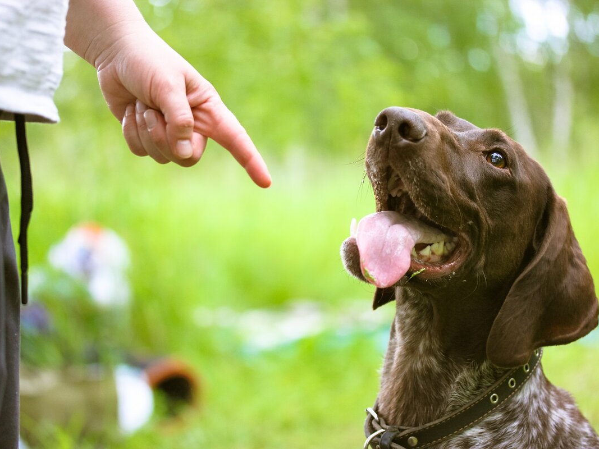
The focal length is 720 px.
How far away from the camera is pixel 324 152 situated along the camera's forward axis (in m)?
14.0

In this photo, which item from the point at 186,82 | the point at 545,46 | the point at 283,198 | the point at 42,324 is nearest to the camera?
the point at 186,82

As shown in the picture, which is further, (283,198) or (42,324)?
(283,198)

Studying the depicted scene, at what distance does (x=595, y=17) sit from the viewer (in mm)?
15991

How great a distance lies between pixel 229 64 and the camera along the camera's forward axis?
8.10 metres

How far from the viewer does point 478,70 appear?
18.1m

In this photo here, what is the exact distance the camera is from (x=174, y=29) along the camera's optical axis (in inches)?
286

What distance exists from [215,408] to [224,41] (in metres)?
4.03

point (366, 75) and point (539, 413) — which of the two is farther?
point (366, 75)

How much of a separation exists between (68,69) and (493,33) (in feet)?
41.5

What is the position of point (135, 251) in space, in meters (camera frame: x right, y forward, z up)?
(-1.45, 6.38, -0.24)

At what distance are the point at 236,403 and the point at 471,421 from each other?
147 inches

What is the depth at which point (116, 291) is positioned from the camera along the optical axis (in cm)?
563

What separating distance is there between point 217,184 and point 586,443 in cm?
887

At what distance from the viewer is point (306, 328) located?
7.69 m

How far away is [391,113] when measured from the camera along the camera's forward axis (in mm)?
2266

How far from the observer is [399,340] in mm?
2788

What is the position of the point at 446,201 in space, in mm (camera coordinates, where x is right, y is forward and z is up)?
(486, 2409, 76)

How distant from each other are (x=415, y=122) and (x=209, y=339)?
4767mm

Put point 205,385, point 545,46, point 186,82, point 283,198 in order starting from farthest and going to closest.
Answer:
point 545,46, point 283,198, point 205,385, point 186,82

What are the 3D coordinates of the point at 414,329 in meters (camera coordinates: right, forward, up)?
(0.44, 2.75, -0.40)

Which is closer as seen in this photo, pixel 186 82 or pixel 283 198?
pixel 186 82

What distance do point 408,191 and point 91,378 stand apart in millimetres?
3156
